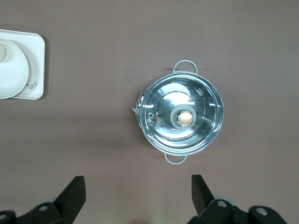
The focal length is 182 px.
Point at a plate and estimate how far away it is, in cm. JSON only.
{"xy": [11, 72], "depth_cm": 61.1}
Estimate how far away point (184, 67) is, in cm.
62.6
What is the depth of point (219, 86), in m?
0.64
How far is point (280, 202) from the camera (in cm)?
70.8
